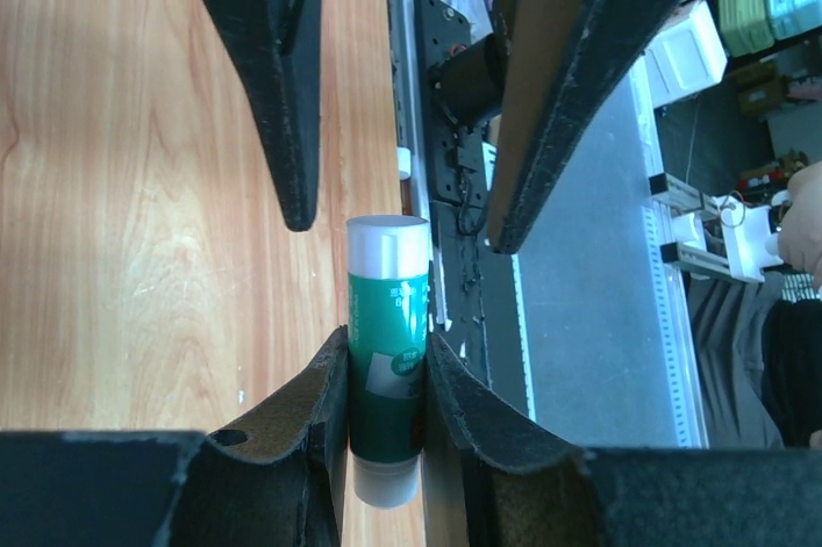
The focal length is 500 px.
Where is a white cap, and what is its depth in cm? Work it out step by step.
Pixel: (385, 479)
Edges: (355, 481), (417, 481)
Span in the image = 417 - 355 = 62 px
Actual span ≈ 1.6 cm
Distance from the camera = focal length * actual span / span in the image = 500 * 1.6 / 62 = 12.9 cm
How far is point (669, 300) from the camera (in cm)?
74.5
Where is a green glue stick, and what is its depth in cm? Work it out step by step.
Pixel: (388, 238)
Edges: (350, 362), (422, 361)
Span in the image = sqrt((422 - 350)^2 + (362 - 361)^2) = 72 px
Actual span ≈ 1.7 cm
Distance from the camera = focal length * actual span / span in the image = 500 * 1.7 / 72 = 11.8 cm
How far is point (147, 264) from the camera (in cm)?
26.3
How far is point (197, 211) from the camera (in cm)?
28.6
